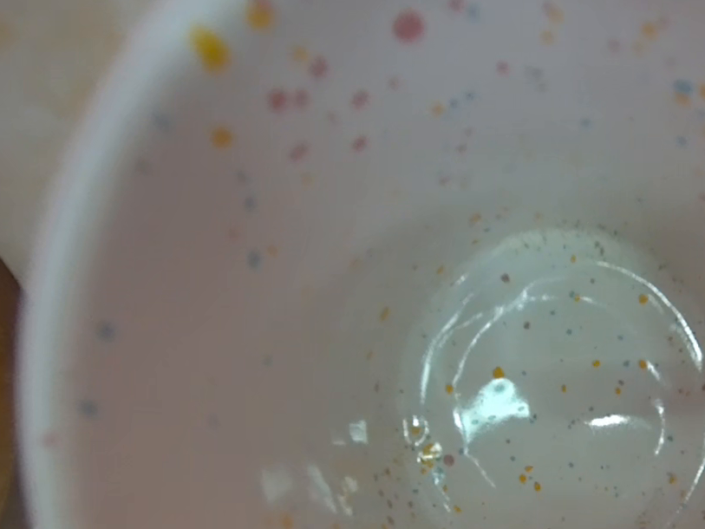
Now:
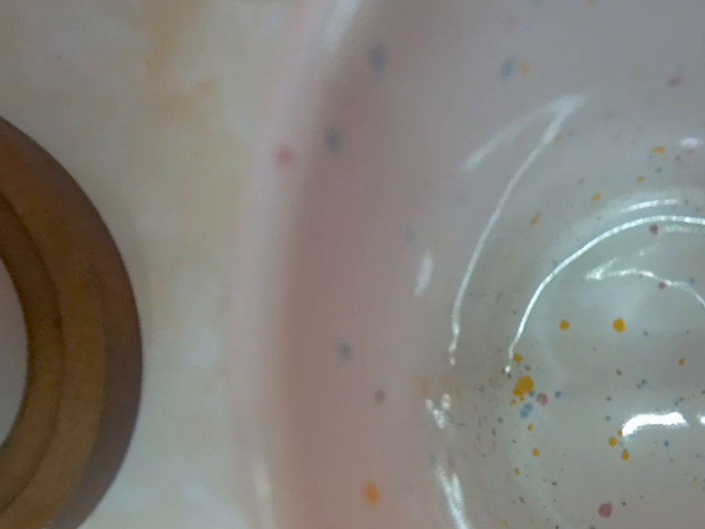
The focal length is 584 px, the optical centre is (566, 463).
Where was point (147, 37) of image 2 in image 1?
[72, 125]
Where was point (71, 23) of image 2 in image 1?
out of view
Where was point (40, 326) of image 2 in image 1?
out of view
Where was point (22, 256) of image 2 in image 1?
out of view
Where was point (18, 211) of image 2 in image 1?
out of view
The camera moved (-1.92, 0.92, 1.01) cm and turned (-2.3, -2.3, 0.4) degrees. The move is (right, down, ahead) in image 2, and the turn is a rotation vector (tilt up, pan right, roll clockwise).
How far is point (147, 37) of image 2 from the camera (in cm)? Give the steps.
In image 1: (72, 125)
Lens distortion: small, but non-square pixels can throw off triangulation
Depth by eye ~ 13.3 cm
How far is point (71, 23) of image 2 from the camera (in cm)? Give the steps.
In image 1: out of view, so can't triangulate
Depth by eye ~ 13.3 cm
